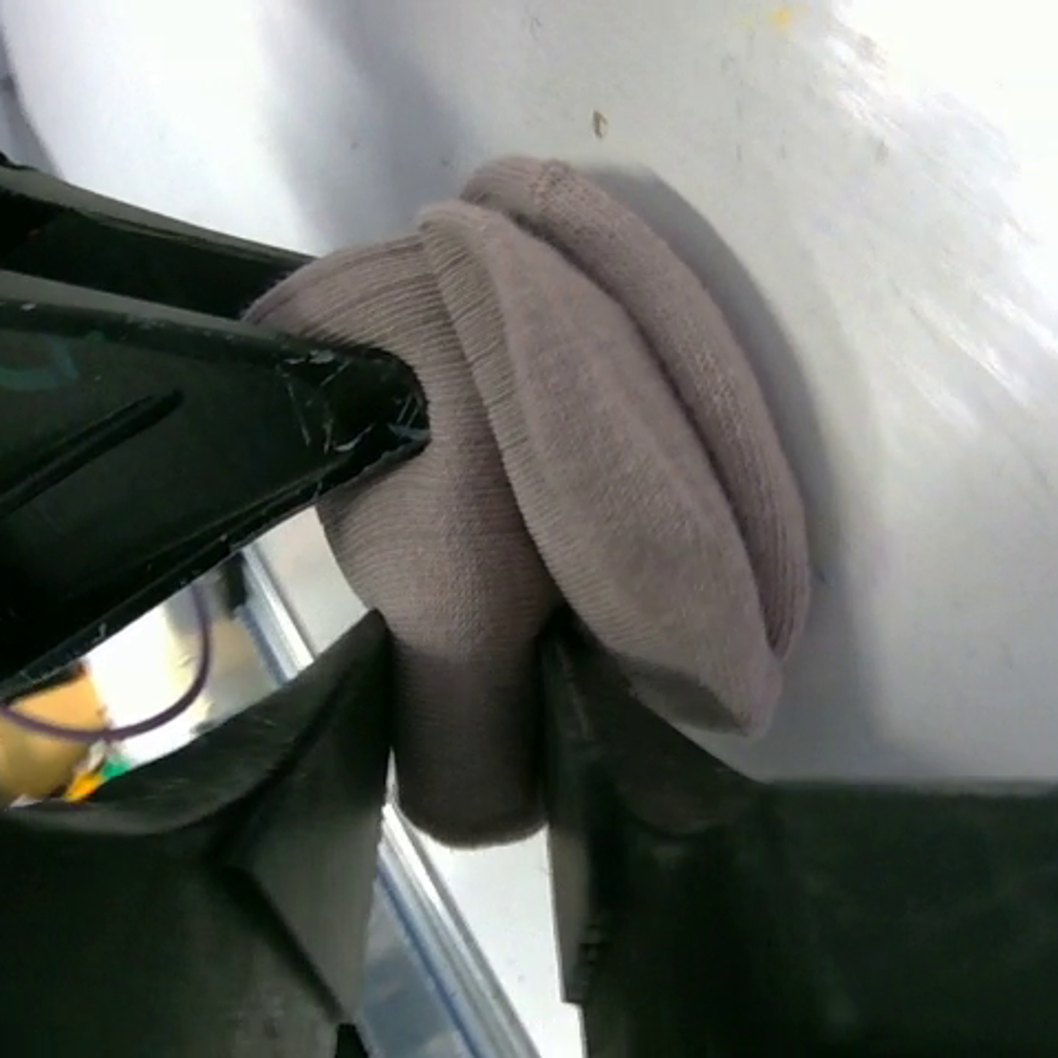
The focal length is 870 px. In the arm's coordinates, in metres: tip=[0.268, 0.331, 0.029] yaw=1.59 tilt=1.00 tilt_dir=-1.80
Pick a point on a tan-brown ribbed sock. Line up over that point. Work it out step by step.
Tan-brown ribbed sock: pixel (602, 472)
Going straight down, the gripper lands at: (562, 589)
Offset right in the picture ≈ 0.028 m
Offset up in the picture ≈ 0.048 m
Picture right, in the arm's axes = (cos(yaw), sin(yaw)) = (cos(1.59), sin(1.59)) = (-0.019, 1.000)
Picture up, in the arm's axes = (-sin(yaw), cos(yaw)) = (-1.000, -0.019)
Move = offset right * picture right + offset up * picture up = 0.028 * (-0.019, 1.000) + 0.048 * (-1.000, -0.019) = (-0.049, 0.027) m
Goal = tip + move = (0.268, 0.331) + (-0.049, 0.027) = (0.219, 0.358) m
Distance to move = sqrt((-0.049)^2 + 0.027^2) = 0.056 m
Lined up to begin with (within 0.02 m)? 0.056 >= 0.02, so no
